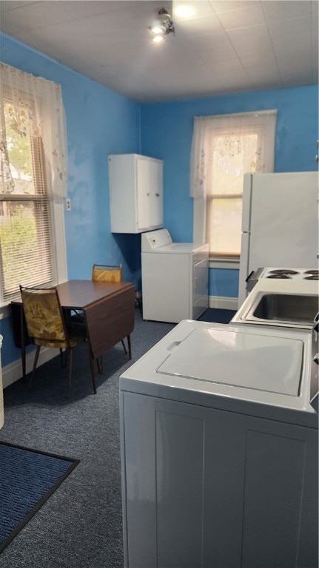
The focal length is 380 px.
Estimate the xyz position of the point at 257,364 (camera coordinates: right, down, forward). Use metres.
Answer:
(0.27, 0.23, 1.06)

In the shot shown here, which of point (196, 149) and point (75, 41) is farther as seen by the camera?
point (196, 149)

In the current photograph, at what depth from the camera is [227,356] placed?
112 cm

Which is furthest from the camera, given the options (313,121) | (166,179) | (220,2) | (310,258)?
(166,179)

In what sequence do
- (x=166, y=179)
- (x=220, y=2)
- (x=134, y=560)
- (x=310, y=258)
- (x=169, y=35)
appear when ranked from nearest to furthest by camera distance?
(x=134, y=560) → (x=220, y=2) → (x=169, y=35) → (x=310, y=258) → (x=166, y=179)

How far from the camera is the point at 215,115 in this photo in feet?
14.6

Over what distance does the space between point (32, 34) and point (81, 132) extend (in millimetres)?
1032

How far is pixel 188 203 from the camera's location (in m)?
4.82

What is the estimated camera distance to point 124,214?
4.29 meters

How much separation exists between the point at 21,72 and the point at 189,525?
3008mm

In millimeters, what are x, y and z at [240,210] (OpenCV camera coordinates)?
(978, -885, 4586)

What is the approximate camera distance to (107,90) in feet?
13.3

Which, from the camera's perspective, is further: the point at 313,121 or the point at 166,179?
the point at 166,179

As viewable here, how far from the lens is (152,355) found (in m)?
1.17

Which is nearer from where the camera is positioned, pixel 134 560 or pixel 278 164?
pixel 134 560

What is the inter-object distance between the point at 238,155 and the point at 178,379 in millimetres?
3894

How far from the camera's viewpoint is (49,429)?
2377 millimetres

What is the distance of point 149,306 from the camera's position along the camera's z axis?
4.41 m

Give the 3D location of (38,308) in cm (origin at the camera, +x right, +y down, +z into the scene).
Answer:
(-85, 17, 268)

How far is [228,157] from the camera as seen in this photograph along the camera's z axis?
4.44 m

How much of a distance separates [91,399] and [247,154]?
3.18 metres

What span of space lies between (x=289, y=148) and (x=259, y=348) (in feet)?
12.1

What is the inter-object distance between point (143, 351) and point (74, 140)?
82.5 inches
